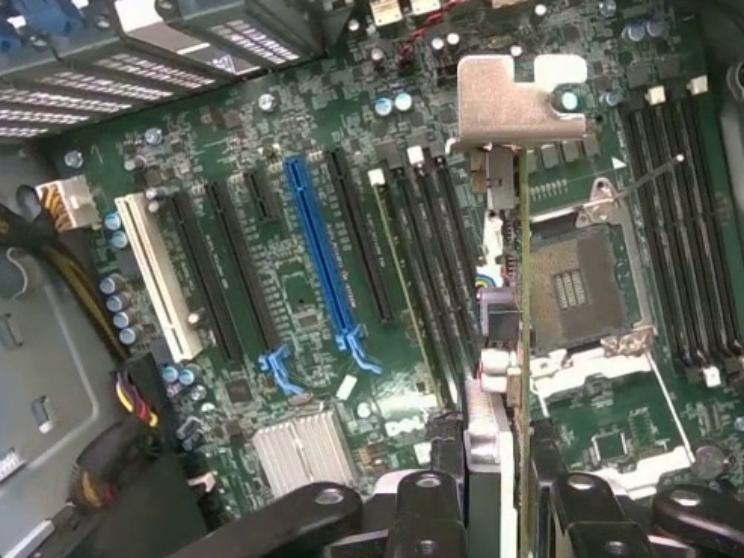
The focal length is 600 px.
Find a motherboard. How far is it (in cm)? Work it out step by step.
Position in the image: (322, 245)
Edges: (119, 329), (730, 200)
Span in the image = √((730 − 119)² + (329 − 200)²) = 624 px
Actual span ≈ 31.7 cm
Depth = focal length × actual span / span in the image = 600 × 31.7 / 624 = 30.5 cm
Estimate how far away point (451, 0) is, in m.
0.25
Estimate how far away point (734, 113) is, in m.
0.28
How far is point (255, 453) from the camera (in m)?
0.32
